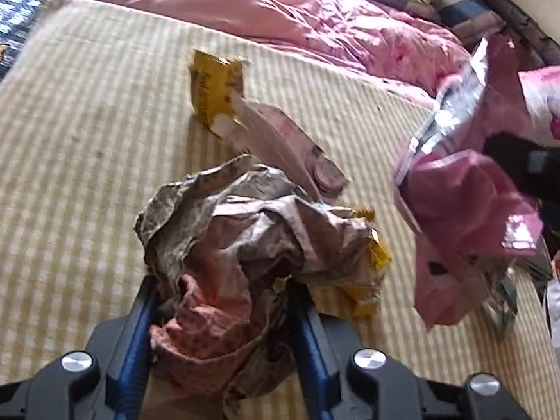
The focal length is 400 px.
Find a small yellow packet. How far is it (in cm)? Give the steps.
Pixel: (215, 78)
Opposite edges: (190, 89), (243, 89)
Span in pixels = 243 - 190 = 53 px
Actual span ~ 4.1 cm
Distance from the camera = focal length * actual span / span in pixels = 400 * 4.1 / 53 = 30.9 cm
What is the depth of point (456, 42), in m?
1.384
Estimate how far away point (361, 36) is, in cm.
123.4
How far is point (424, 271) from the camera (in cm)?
12.1
